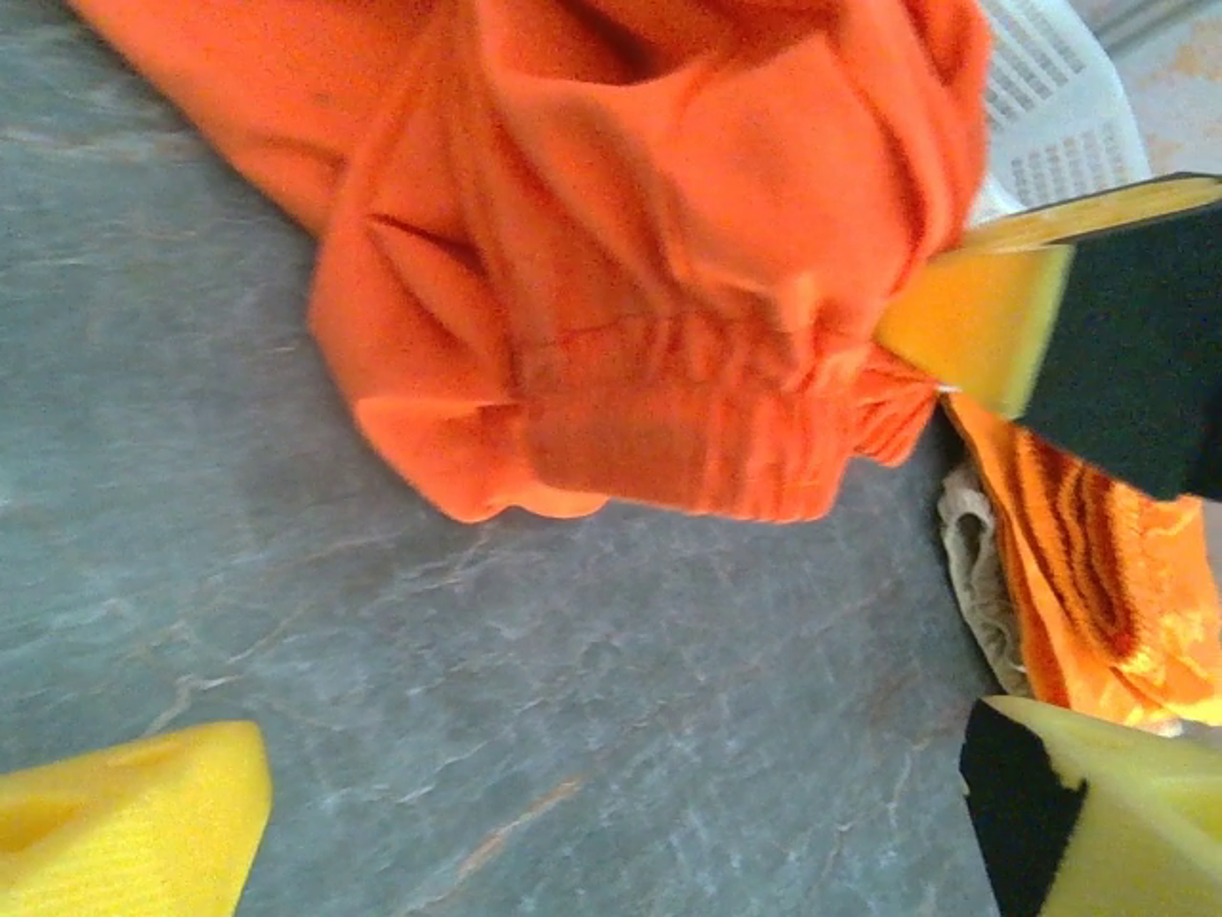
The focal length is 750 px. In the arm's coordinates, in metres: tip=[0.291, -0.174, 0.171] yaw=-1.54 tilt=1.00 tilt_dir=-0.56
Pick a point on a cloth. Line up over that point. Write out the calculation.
Cloth: at (621, 230)
Spot straight below the gripper: (250, 727)
Gap right in the image ≈ 0.023 m
Gap up in the image ≈ 0.097 m
Image right, in the arm's axes = (cos(yaw), sin(yaw)) = (cos(-1.54), sin(-1.54)) = (0.031, -1.000)
Image up, in the arm's axes = (-sin(yaw), cos(yaw)) = (1.000, 0.031)
Move = gap right × image right + gap up × image up = 0.023 × (0.031, -1.000) + 0.097 × (1.000, 0.031) = (0.098, -0.020) m
Target = tip + move = (0.291, -0.174) + (0.098, -0.020) = (0.389, -0.194) m
Distance to move = √(0.098² + (-0.020)²) = 0.100 m
Lined up before moving (within 0.02 m)? 0.100 ≥ 0.02, so no
